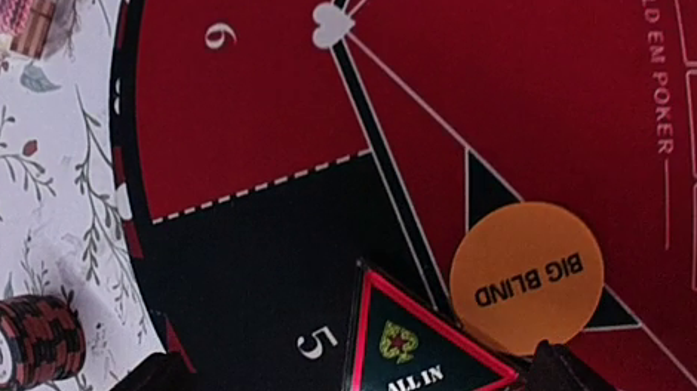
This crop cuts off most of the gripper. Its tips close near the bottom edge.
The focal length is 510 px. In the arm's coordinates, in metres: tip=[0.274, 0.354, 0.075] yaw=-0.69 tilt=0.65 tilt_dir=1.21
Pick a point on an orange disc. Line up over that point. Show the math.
Orange disc: pixel (527, 280)
Where the gripper would land: (400, 317)
Gap right in the image ~ 0.039 m
Gap up in the image ~ 0.011 m
Image right, in the arm's axes = (cos(yaw), sin(yaw)) = (cos(-0.69), sin(-0.69)) = (0.771, -0.637)
Image up, in the arm's axes = (-sin(yaw), cos(yaw)) = (0.637, 0.771)
Move = gap right * image right + gap up * image up = 0.039 * (0.771, -0.637) + 0.011 * (0.637, 0.771) = (0.037, -0.016) m
Goal = tip + move = (0.274, 0.354) + (0.037, -0.016) = (0.311, 0.338) m
Length of the move = sqrt(0.037**2 + (-0.016)**2) = 0.040 m
Lined up before the move (within 0.02 m)? 0.040 >= 0.02, so no
